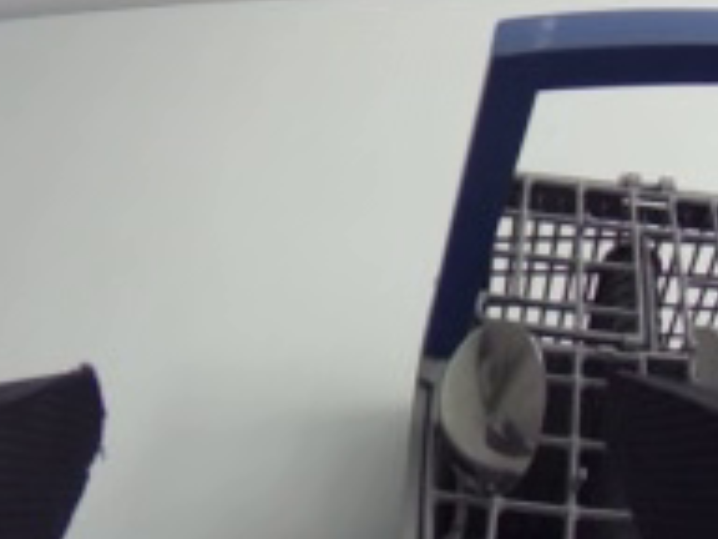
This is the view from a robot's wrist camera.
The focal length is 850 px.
Operator: Can you tell how far the spot at <585, 252> is from the camera? Tell me briefly.
Robot: Looking through the camera, the spot at <585, 252> is about 265 mm away.
Operator: Can you tell how far the spot at <200, 166> is from the camera? Tell me briefly.
Robot: Looking through the camera, the spot at <200, 166> is about 477 mm away.
Operator: Can you tell how far the spot at <334, 458> is from the camera? Tell me briefly.
Robot: Looking through the camera, the spot at <334, 458> is about 334 mm away.
